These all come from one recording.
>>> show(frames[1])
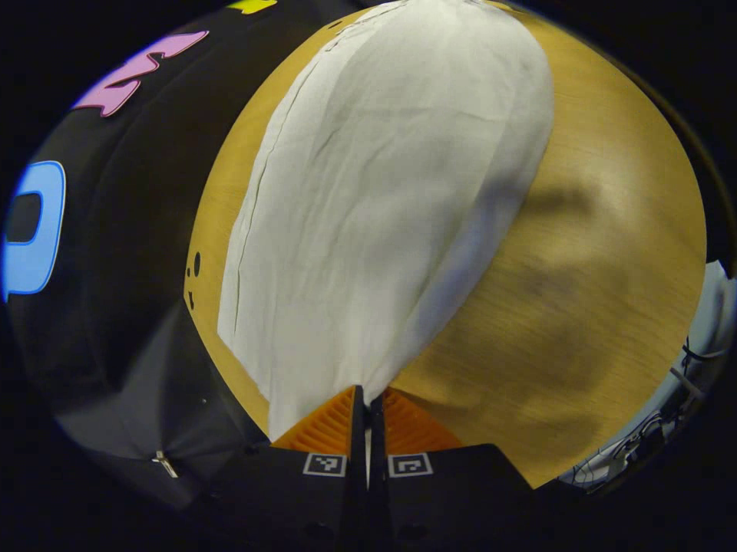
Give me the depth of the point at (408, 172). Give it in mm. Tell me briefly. Somewhere near 132 millimeters.
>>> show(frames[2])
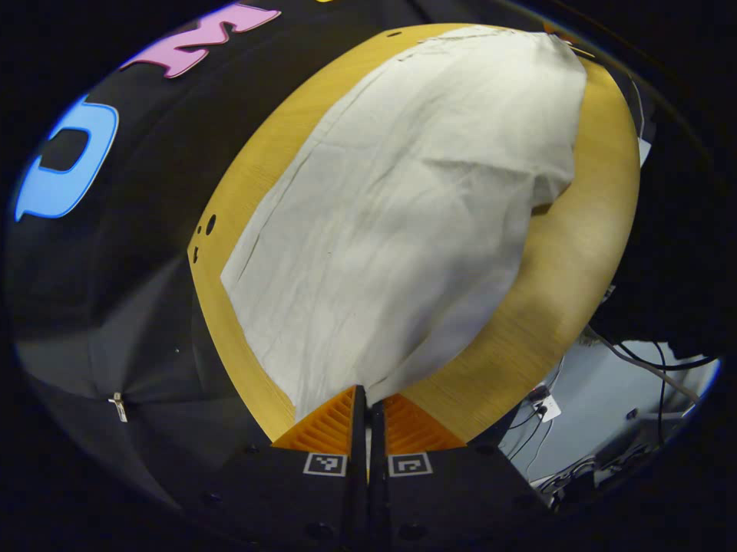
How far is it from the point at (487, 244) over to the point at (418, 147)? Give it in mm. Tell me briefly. approx 93 millimeters
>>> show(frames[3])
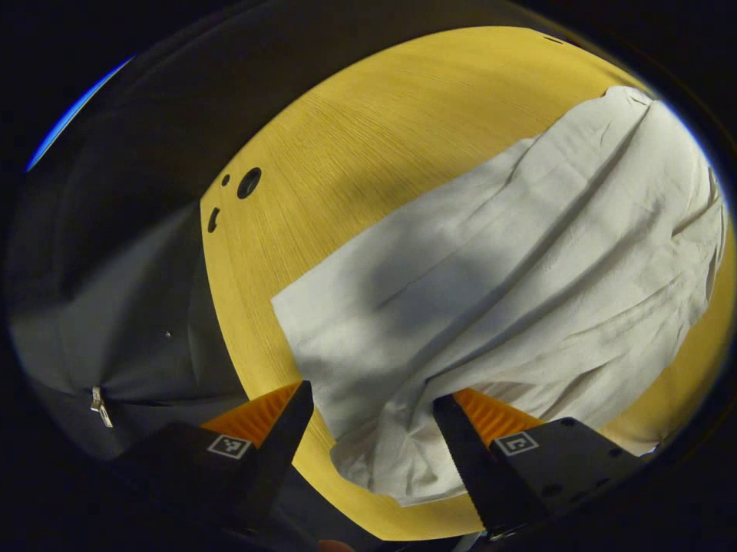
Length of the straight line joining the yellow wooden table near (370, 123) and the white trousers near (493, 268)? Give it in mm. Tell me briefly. Around 201 millimeters, point to point.
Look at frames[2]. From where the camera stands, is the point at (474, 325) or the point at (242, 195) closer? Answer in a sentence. The point at (474, 325) is the nearer one.
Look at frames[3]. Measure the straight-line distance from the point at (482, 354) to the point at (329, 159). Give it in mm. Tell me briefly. Roughly 234 millimeters.
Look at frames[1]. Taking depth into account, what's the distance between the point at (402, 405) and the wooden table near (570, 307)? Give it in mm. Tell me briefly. ~102 millimeters
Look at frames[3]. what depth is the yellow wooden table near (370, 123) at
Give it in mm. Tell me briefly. About 206 millimeters.
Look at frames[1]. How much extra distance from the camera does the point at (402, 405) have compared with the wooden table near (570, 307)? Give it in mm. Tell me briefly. 36 millimeters farther.
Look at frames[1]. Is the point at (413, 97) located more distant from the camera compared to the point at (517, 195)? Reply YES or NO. YES
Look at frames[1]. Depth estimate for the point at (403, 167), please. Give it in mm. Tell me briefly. About 133 millimeters.
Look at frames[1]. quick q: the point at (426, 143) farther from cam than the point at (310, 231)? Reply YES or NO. NO
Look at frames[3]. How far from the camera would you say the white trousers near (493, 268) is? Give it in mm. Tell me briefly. Depth: 130 millimeters.
